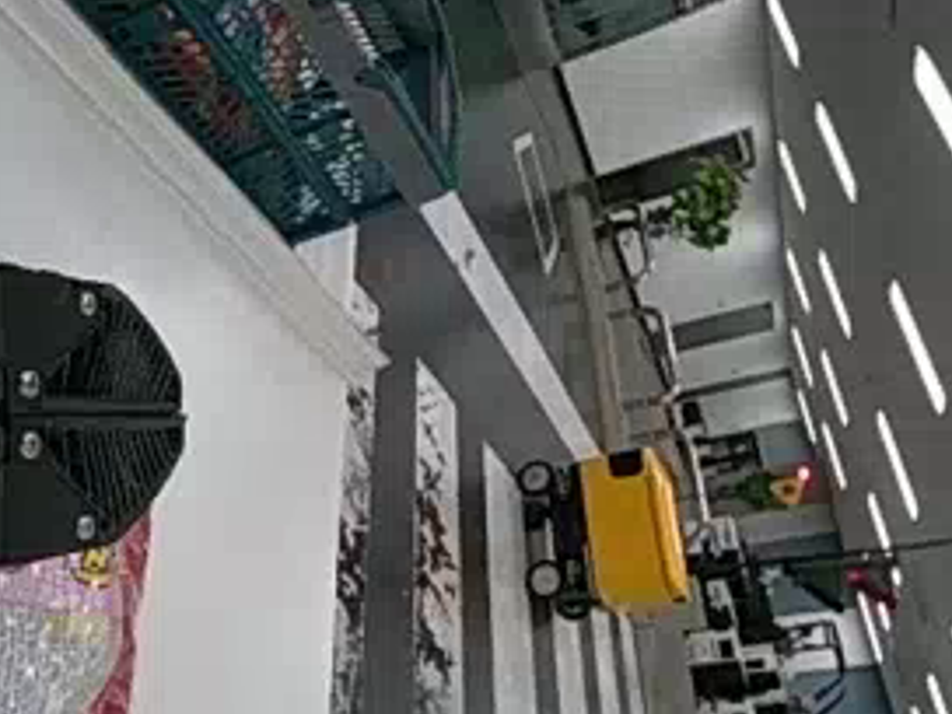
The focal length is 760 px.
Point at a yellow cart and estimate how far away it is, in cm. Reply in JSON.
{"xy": [603, 502], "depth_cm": 369.4}
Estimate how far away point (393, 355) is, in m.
2.81
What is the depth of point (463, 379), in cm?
348.6
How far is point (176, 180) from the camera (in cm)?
49.9
